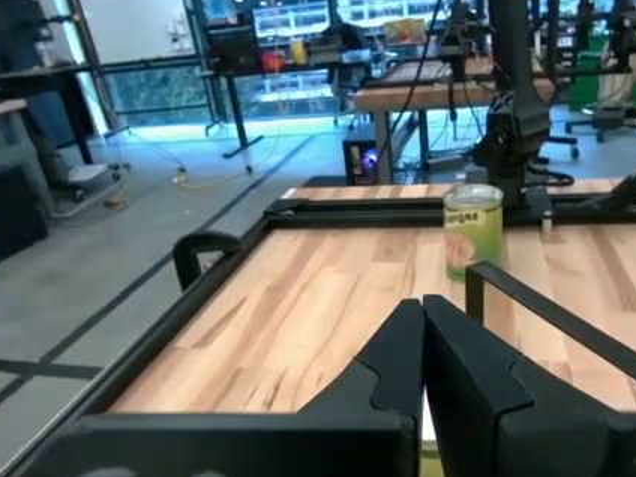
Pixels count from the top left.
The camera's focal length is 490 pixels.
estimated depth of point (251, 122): 512.0 cm
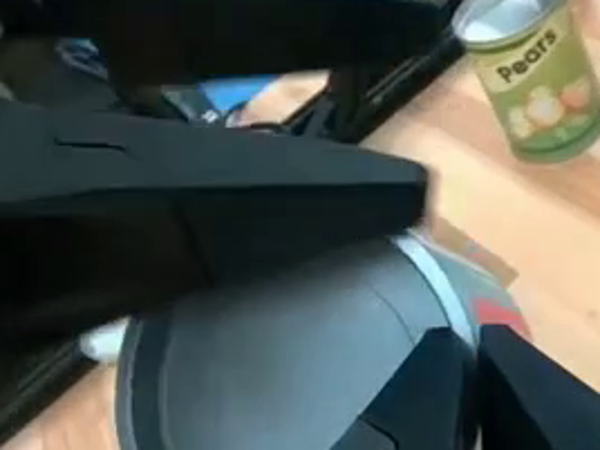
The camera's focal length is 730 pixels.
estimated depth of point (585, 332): 35.3 cm
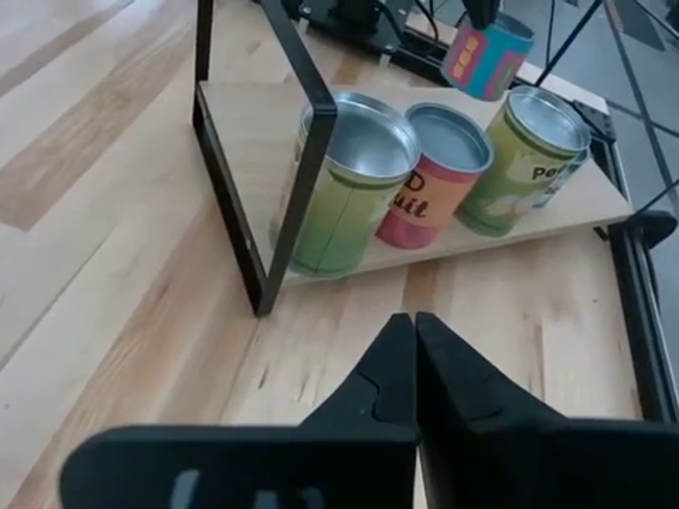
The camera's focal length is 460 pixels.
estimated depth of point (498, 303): 39.7 cm
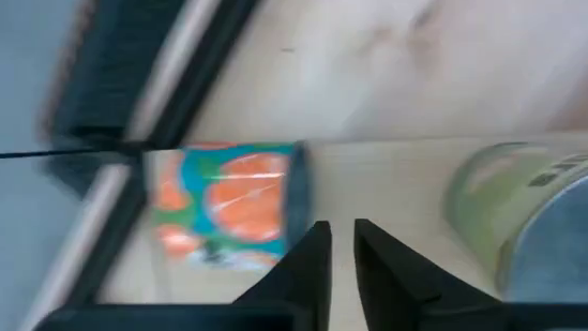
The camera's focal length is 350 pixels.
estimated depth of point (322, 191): 19.6 cm
